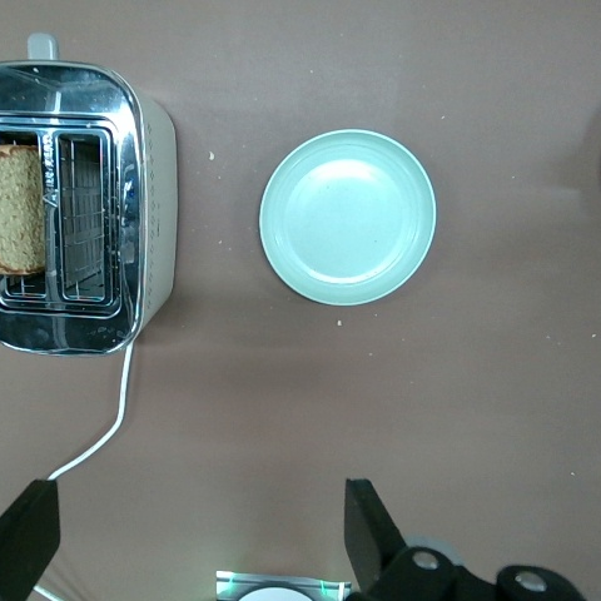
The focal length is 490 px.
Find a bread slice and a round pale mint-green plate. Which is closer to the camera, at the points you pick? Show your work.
Bread slice: pixel (0, 180), depth ≈ 37.8 cm
Round pale mint-green plate: pixel (348, 205), depth ≈ 56.4 cm
Depths: 37.8 < 56.4
Closer: bread slice
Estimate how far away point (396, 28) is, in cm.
52.2
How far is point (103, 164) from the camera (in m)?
0.395
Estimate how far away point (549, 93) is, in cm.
53.0
